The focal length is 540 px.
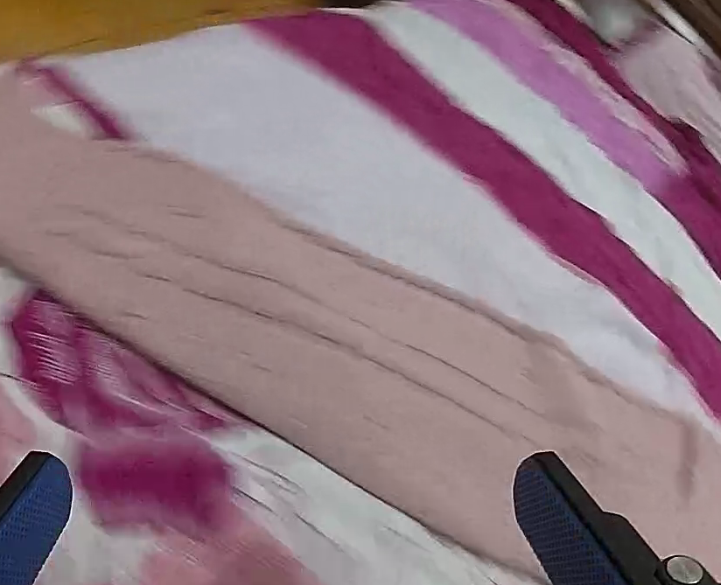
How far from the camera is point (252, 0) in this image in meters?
1.674

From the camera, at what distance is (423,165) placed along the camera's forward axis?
38.2 centimetres

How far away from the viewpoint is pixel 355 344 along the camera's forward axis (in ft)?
0.752

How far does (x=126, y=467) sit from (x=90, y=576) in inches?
1.52

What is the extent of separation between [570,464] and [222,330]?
0.609ft

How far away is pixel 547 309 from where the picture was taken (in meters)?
0.338

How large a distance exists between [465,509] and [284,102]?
0.892 feet

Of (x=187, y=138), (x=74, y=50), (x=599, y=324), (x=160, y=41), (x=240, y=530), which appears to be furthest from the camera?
(x=74, y=50)

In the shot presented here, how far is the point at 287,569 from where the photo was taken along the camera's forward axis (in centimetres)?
15.5

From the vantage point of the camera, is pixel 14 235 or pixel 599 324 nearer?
pixel 14 235

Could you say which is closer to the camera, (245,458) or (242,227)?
(245,458)

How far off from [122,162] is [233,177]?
58mm

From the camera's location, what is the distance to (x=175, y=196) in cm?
23.1

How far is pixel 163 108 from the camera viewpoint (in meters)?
0.271

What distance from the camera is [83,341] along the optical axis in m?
0.173

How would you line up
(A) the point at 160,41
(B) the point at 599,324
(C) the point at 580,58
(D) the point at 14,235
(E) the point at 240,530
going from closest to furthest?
(E) the point at 240,530 → (D) the point at 14,235 → (A) the point at 160,41 → (B) the point at 599,324 → (C) the point at 580,58

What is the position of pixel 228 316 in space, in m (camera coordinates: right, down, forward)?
(-0.051, 0.010, 0.206)

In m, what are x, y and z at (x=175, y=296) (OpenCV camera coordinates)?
(-0.071, 0.002, 0.200)

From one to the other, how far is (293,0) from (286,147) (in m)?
1.852

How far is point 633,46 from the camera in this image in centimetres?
147.7

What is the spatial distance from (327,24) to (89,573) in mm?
521

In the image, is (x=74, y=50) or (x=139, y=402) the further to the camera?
(x=74, y=50)

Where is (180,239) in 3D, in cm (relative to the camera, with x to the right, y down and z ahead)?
(-7.6, -2.3, 21.8)
